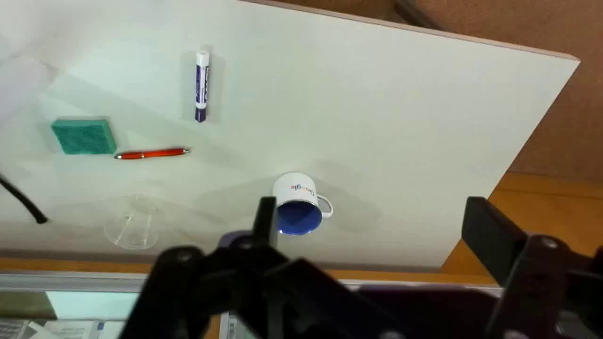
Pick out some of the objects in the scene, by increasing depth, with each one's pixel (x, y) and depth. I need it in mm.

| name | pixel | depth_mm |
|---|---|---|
| blue whiteboard marker | [202, 57] | 516 |
| green sponge | [74, 136] | 579 |
| red pen | [136, 155] | 622 |
| white mug | [298, 213] | 704 |
| clear plastic cup | [137, 228] | 752 |

